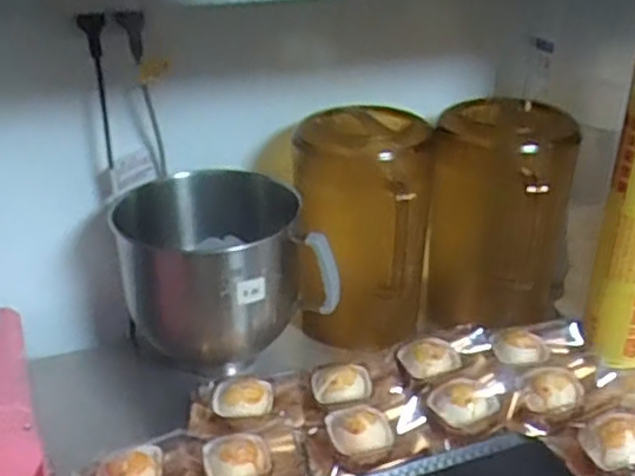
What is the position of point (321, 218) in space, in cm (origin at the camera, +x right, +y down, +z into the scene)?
(0.4, -2.6, 95.5)

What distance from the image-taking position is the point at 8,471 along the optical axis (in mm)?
620

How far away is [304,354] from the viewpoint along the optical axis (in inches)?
41.40

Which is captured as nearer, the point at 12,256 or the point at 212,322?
the point at 212,322

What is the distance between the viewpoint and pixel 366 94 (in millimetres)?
1019

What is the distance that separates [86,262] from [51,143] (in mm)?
203

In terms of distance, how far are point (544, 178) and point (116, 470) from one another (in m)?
0.602

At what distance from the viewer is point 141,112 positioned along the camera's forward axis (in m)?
0.963

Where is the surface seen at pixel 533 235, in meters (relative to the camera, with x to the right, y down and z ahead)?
(0.290, -0.004, 0.994)

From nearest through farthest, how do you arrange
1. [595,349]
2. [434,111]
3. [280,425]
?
1. [280,425]
2. [595,349]
3. [434,111]

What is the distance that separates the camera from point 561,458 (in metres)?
0.800

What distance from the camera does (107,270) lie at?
1074mm

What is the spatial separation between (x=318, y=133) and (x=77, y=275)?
1.407 feet

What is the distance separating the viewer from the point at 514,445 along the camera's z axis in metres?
0.831

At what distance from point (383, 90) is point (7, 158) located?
0.514 m

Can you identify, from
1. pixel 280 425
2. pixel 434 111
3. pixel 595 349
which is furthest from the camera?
pixel 434 111

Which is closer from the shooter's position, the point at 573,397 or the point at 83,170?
the point at 573,397

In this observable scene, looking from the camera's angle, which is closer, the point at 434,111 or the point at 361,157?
the point at 361,157

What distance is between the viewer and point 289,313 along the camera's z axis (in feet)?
3.104

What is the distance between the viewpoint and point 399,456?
79.9 centimetres

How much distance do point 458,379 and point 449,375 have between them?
0.044 feet

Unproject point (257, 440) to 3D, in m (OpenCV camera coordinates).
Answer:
(-0.066, 0.221, 0.793)

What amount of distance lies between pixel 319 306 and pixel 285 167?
20.6 cm
